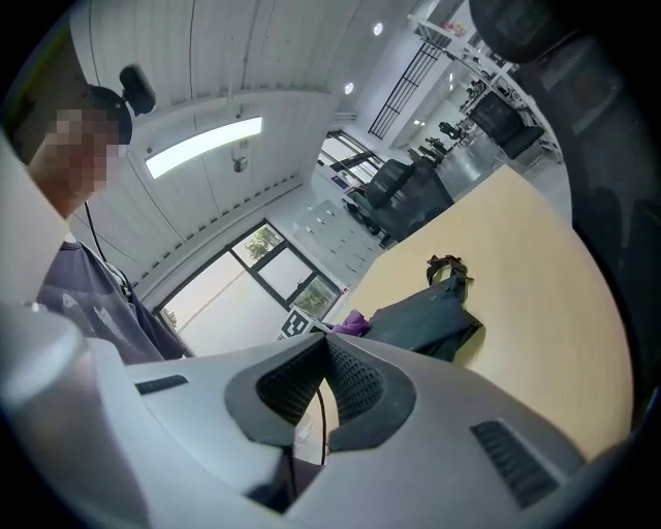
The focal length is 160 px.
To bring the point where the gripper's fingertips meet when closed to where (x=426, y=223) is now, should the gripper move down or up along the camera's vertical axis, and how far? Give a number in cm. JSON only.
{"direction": "up", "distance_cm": 28.3}

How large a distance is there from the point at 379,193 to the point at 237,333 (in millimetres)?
2675

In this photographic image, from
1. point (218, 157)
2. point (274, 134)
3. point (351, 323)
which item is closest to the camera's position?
point (351, 323)

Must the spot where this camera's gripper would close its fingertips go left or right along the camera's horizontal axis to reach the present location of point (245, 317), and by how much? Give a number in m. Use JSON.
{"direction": "left", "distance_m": 1.319}

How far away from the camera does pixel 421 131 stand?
3743 millimetres

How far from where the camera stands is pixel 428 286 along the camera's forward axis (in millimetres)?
408

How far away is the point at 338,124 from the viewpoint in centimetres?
424.1

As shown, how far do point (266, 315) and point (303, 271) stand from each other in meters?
1.03

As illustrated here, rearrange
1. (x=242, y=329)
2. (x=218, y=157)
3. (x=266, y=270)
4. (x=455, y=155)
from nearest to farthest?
(x=218, y=157) < (x=242, y=329) < (x=266, y=270) < (x=455, y=155)

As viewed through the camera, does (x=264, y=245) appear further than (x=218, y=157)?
Yes

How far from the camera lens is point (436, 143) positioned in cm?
362.3

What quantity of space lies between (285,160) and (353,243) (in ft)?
6.56

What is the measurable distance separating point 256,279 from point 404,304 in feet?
8.54

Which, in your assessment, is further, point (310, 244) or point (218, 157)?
point (310, 244)

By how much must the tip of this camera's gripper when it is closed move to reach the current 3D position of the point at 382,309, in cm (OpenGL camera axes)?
(19.7, -11.2, -39.6)

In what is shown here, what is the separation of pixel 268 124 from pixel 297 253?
86.76 inches

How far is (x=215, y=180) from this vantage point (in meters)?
1.72

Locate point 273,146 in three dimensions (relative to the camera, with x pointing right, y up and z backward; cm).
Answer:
(-84.3, 180.7, -206.0)

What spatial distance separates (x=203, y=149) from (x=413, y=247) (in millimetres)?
1834

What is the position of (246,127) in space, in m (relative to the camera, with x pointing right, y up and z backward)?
(-0.803, 1.332, -1.169)

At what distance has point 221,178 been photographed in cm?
177.7

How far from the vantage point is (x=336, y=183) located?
3.74 metres

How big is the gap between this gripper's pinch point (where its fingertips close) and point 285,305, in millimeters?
2669

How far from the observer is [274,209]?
9.676 feet

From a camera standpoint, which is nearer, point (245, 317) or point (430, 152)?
point (245, 317)

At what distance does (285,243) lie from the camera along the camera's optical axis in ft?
9.85

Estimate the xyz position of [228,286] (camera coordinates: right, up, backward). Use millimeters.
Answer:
(-1654, -432, -2366)
